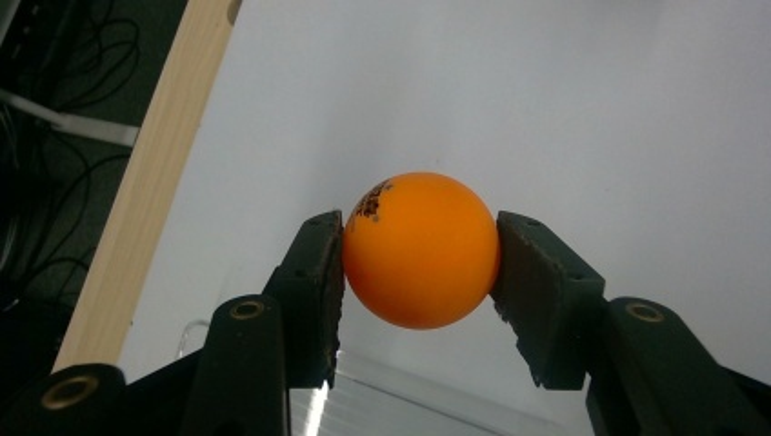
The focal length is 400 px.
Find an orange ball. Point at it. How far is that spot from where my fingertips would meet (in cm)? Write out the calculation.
Where the fingertips would meet: pixel (419, 244), depth ≈ 11.4 cm
Orange ball: pixel (420, 249), depth ≈ 7.8 cm
Ahead = object depth − fingertip depth = 7.8 − 11.4 = -3.6 cm
Right of the fingertips ≈ -0.3 cm
Down from the fingertips ≈ -0.1 cm
Distance = √(ahead² + right² + down²) = √((-3.6)² + (-0.3)² + (-0.1)²) = 3.6 cm
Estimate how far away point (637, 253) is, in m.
0.275
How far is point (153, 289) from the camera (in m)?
0.374
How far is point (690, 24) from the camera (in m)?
0.294
